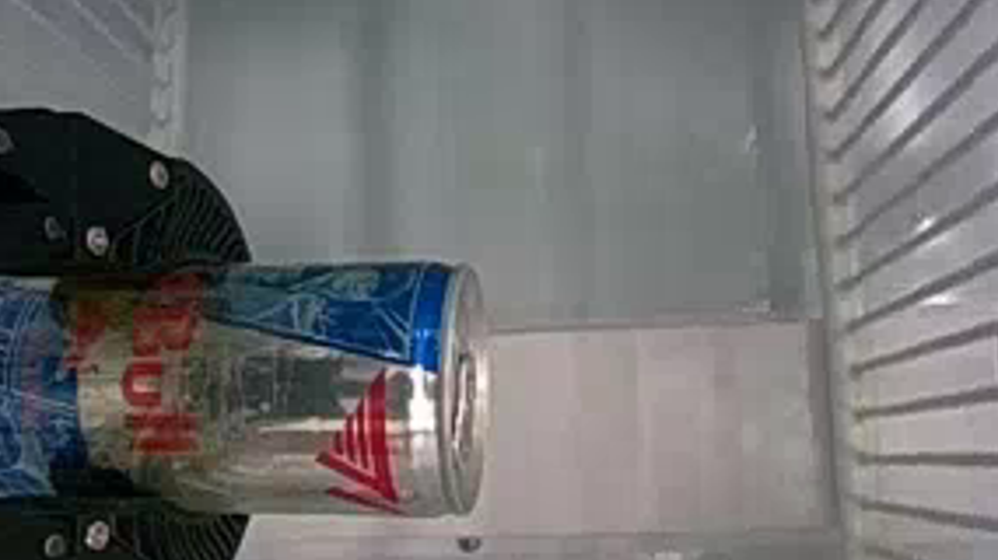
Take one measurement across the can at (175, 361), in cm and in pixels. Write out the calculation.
True span ≈ 4.5 cm
Edges: (175, 274), (175, 502)
Apparent span = 502 − 274 = 228 px
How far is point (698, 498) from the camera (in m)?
0.305
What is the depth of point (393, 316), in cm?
14.0
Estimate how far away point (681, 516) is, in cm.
30.5
